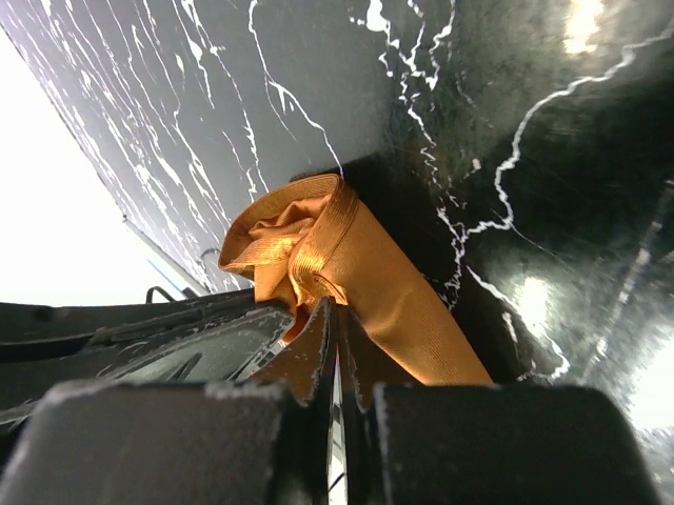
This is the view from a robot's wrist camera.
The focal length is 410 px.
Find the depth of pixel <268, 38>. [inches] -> 4.9 inches
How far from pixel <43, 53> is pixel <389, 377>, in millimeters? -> 437 millimeters
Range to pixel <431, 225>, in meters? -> 0.120 meters
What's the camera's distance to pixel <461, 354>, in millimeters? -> 131 millimeters
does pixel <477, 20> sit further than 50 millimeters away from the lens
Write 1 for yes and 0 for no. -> 1
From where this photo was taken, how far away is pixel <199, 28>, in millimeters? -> 149 millimeters
